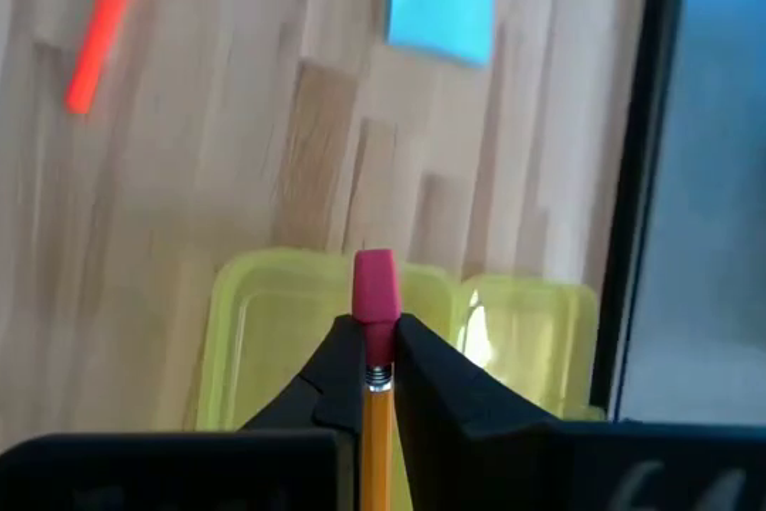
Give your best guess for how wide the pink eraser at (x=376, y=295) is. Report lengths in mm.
11 mm

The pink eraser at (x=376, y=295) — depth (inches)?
4.1 in

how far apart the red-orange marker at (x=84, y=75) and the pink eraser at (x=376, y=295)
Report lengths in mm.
187 mm

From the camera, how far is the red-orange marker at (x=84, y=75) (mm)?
208 mm

